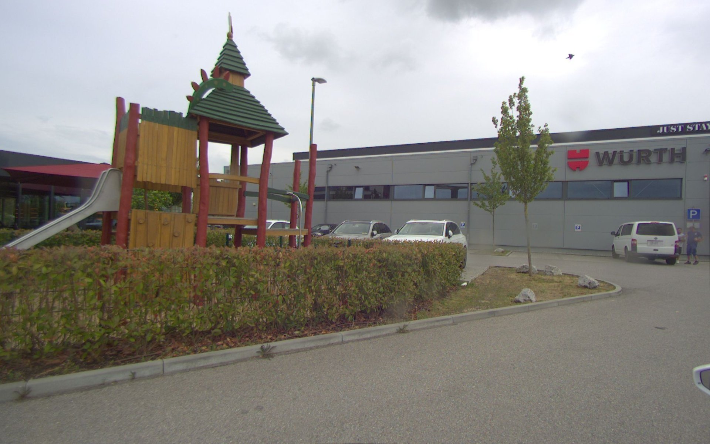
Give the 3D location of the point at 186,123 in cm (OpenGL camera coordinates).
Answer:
(-308, 174, -653)

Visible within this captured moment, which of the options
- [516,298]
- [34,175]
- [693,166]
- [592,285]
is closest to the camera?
[516,298]

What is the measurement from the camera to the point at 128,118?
19.6ft

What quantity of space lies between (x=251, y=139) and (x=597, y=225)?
22710mm

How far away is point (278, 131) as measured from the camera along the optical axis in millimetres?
7642

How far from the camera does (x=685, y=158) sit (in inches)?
827

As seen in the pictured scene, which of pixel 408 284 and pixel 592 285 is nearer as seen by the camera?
pixel 408 284

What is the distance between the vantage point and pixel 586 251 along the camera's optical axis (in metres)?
22.6

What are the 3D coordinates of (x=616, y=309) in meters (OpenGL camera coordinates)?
(4.76, -1.49, -6.69)

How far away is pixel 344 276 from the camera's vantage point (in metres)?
5.08

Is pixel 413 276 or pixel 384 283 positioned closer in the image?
pixel 384 283

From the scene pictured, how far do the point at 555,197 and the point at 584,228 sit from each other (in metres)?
2.55

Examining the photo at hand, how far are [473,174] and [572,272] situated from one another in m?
15.3

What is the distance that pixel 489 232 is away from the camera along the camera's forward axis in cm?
2563

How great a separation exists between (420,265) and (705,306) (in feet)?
19.0

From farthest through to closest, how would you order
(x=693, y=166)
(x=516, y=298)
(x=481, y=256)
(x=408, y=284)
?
(x=693, y=166), (x=481, y=256), (x=516, y=298), (x=408, y=284)

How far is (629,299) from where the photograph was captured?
25.3ft

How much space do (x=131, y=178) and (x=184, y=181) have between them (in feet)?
5.00

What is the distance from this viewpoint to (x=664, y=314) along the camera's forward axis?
253 inches

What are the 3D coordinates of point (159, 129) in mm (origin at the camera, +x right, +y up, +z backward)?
(-3433, 1585, -6303)

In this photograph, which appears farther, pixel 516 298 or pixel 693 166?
pixel 693 166

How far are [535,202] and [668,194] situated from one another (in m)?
7.06

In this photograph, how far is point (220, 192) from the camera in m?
8.24
